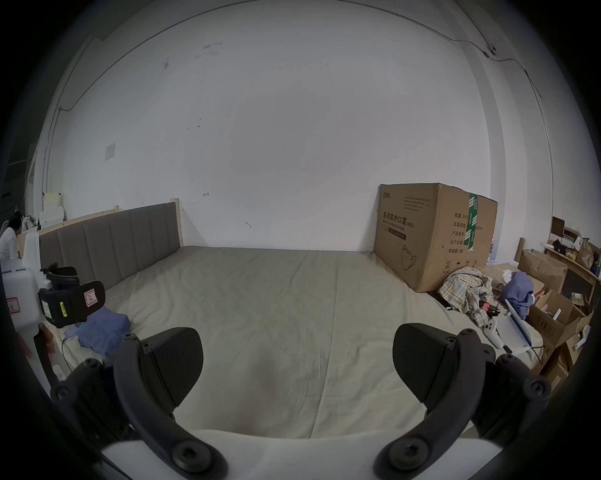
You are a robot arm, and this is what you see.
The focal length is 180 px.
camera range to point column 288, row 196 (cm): 118.7
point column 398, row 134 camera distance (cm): 102.1
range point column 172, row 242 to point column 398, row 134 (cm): 184.8
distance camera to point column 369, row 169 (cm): 112.2
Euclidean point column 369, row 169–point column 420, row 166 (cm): 45.1
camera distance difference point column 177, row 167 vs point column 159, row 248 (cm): 15.9
